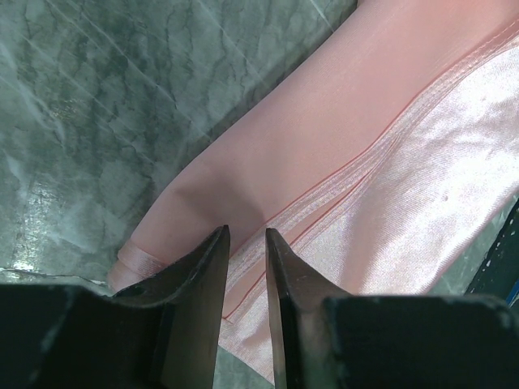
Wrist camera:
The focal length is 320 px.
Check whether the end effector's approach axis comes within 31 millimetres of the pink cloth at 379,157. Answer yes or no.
no

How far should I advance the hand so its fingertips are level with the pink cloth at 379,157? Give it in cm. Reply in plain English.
Ignoring sideways offset, the pink cloth at 379,157 is ahead of the fingertips along the gripper's pointing direction by 4.5 centimetres.

